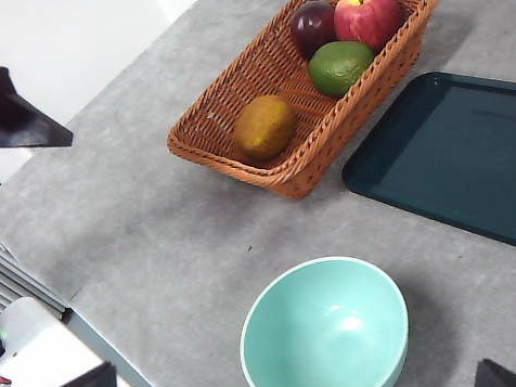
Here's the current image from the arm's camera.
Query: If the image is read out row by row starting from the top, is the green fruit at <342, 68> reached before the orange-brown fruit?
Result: Yes
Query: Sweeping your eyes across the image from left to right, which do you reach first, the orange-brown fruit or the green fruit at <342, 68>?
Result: The orange-brown fruit
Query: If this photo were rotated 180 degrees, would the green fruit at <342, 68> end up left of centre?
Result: Yes
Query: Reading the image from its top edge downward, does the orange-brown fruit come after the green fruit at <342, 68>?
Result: Yes
